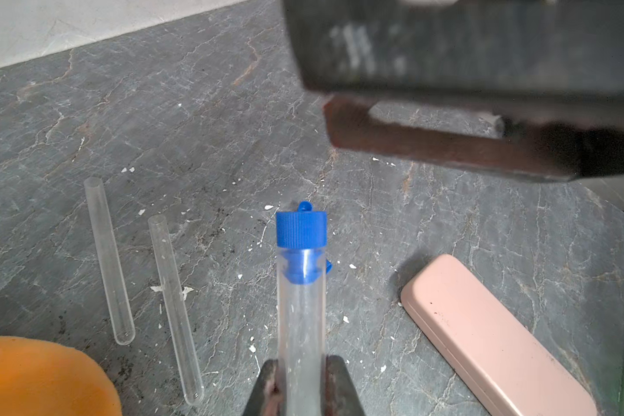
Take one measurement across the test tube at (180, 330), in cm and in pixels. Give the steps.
Actual span ≈ 15.9 cm
Edge pixels: (156, 215), (196, 404)
Span in pixels = √((196 - 156)² + (404 - 215)²) = 193 px
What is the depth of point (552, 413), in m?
0.23
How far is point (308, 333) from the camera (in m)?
0.09
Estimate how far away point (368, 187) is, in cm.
35.6
